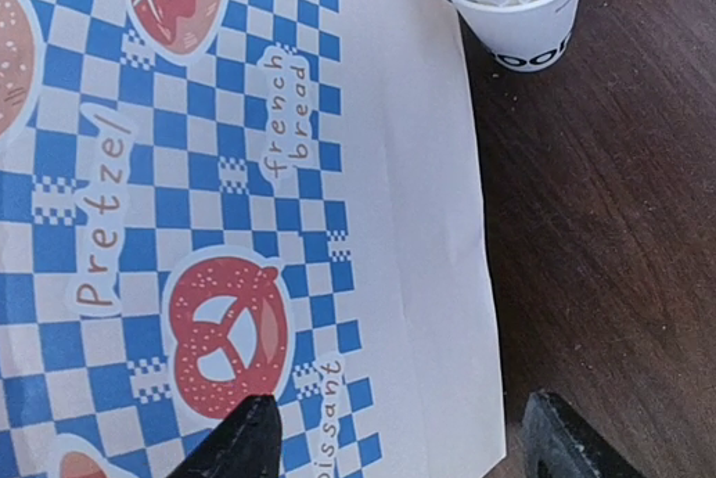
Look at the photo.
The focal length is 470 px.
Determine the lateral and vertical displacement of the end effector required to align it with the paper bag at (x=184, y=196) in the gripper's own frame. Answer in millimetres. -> left: 66 millimeters and up: 26 millimeters
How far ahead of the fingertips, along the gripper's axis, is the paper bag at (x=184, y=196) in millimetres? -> 58 millimeters
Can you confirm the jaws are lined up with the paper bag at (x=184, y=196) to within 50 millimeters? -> no
